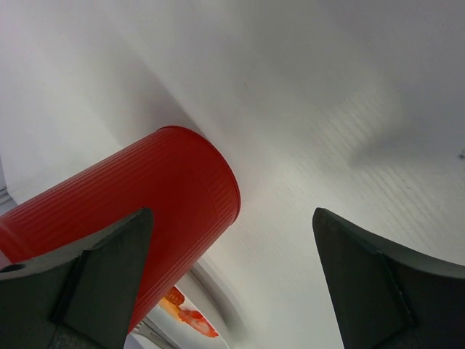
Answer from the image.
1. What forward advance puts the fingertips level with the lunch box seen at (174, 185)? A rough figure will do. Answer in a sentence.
The fingertips would come level with the lunch box seen at (174, 185) after a forward move of 0.03 m.
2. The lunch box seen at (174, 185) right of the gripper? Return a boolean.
False
